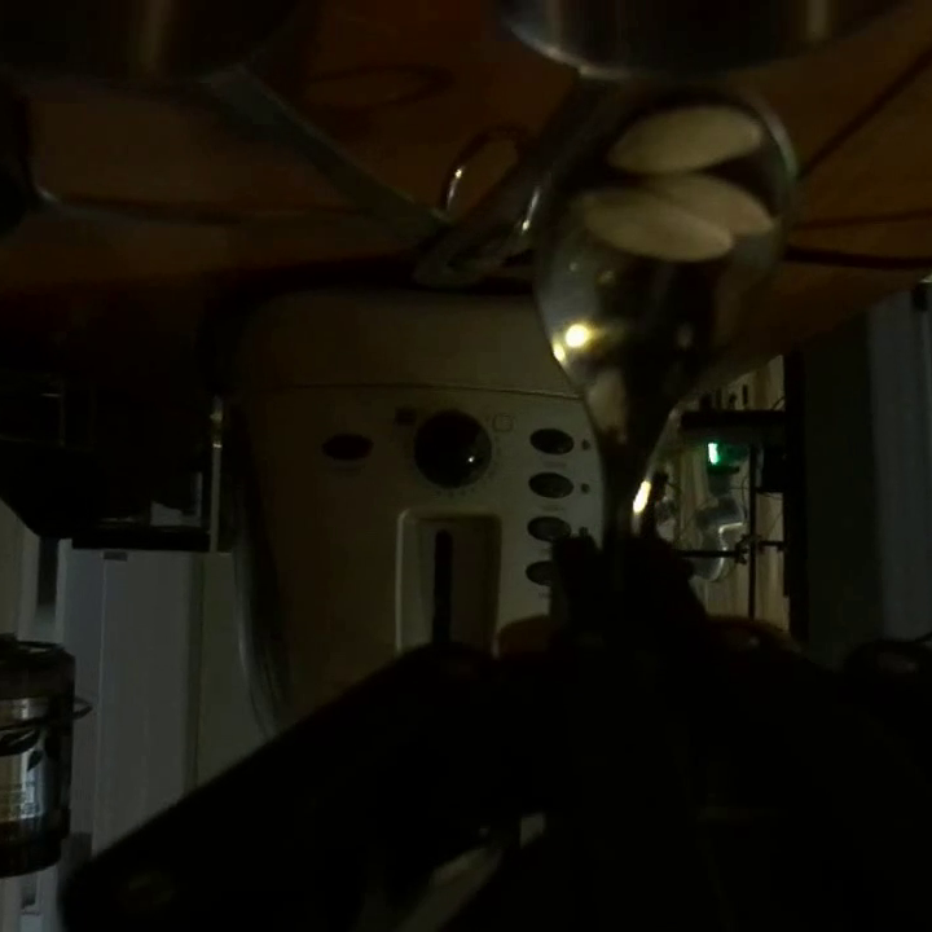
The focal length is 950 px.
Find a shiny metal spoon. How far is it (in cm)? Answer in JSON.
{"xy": [631, 308], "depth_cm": 13.4}
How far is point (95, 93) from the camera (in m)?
0.207
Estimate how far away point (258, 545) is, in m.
0.340
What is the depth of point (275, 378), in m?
0.324
